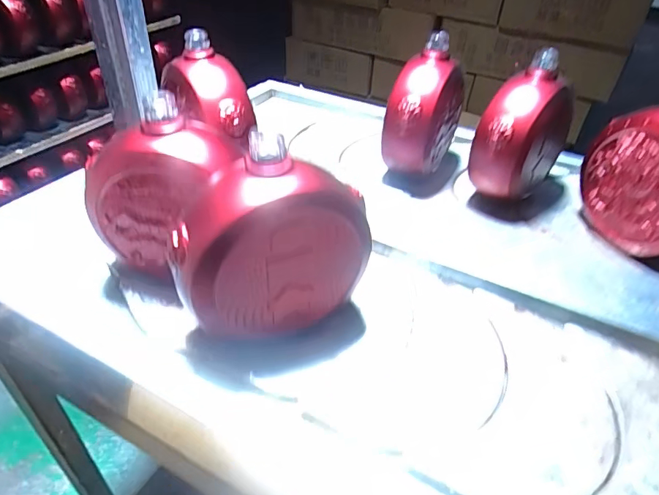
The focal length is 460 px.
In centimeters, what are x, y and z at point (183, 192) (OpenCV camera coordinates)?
(-10.6, -4.0, 32.9)

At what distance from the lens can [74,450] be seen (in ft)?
2.00

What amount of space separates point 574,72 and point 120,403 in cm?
161.3

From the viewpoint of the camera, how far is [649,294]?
40.2 cm

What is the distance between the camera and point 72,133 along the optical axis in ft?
3.57

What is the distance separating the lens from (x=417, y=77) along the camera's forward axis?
502 millimetres

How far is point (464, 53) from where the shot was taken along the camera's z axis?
5.246 feet

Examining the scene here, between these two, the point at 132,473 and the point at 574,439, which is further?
the point at 132,473

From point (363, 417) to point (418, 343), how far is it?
8.3 centimetres

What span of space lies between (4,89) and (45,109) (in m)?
0.11

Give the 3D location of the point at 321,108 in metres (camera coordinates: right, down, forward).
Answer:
(-0.013, -0.230, 0.753)

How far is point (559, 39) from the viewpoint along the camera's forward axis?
55.04 inches

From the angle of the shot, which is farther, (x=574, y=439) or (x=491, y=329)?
(x=491, y=329)

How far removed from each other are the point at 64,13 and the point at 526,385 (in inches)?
43.85

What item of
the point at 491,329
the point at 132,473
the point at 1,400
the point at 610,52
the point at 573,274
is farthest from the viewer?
the point at 610,52

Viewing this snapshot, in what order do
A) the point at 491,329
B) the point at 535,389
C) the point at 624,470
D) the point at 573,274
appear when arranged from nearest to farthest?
1. the point at 624,470
2. the point at 535,389
3. the point at 491,329
4. the point at 573,274

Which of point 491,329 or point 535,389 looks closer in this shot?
point 535,389

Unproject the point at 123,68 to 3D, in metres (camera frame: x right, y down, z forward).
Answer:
(-0.244, -0.212, 0.539)

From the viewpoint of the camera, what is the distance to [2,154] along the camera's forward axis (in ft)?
3.20

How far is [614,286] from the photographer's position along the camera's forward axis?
40.7 cm

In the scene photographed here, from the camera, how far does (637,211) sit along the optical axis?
0.44m

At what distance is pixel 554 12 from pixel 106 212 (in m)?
1.50

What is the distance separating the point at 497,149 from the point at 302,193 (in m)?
0.27
